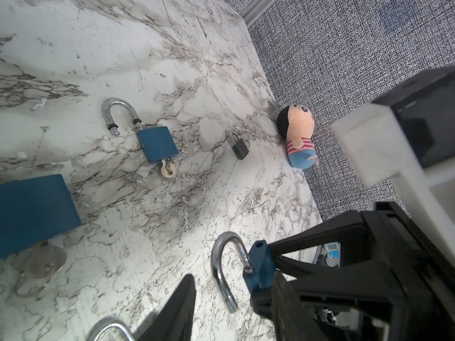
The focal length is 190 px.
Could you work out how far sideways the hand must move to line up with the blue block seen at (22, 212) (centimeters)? 13.0 cm to the left, approximately.
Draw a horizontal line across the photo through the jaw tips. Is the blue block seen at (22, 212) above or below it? In the photo, the blue block seen at (22, 212) is above the jaw tips.
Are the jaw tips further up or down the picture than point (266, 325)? In the picture, the jaw tips appear further up.
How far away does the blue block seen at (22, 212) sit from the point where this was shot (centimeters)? It's roughly 11.9 cm from the lens.
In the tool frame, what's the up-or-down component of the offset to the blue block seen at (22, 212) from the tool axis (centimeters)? Nudge it 1.5 cm up.
